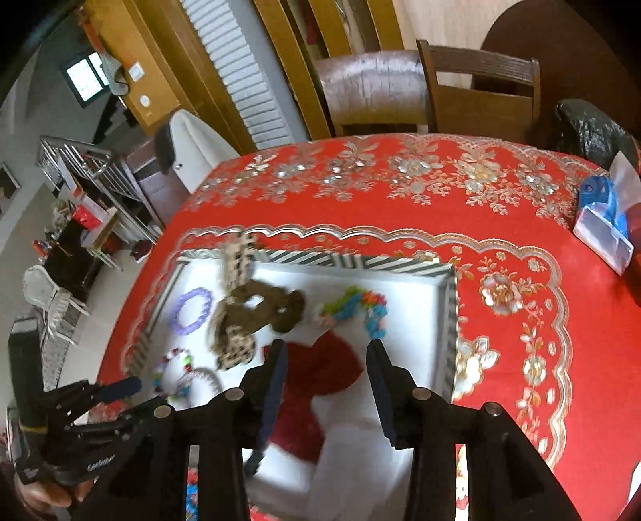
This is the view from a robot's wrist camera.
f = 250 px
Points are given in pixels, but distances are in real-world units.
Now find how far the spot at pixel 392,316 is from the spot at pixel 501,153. It comes to 357 mm.
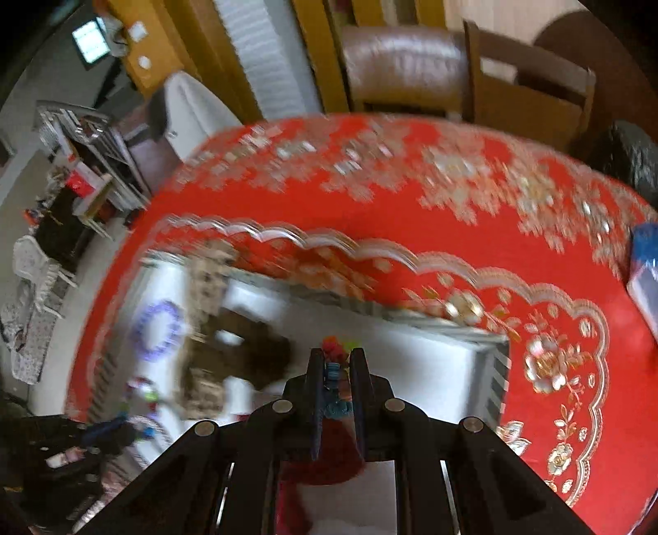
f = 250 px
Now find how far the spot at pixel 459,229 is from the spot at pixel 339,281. It comes to 118 mm.
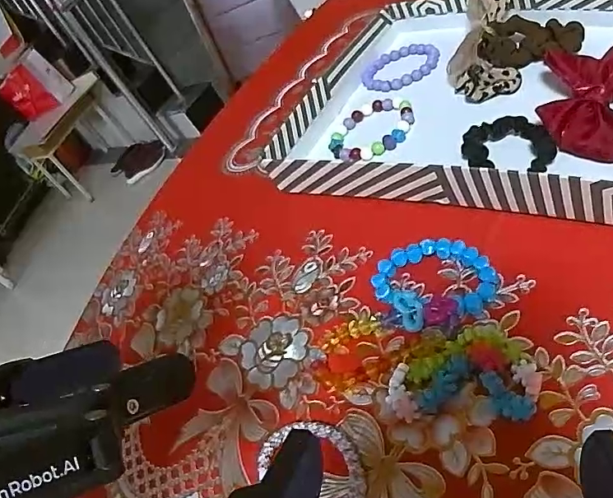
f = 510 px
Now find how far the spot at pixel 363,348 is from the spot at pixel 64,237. It comes to 2722 mm.
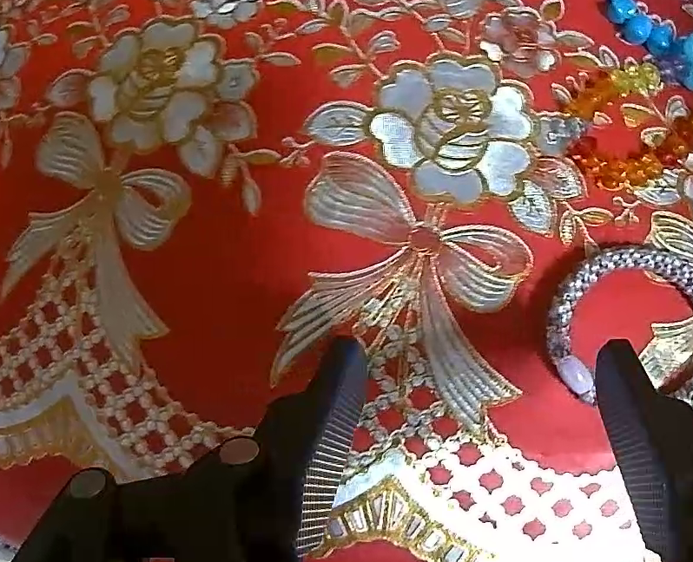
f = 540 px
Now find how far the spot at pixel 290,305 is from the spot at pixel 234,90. It comes to 71 mm.
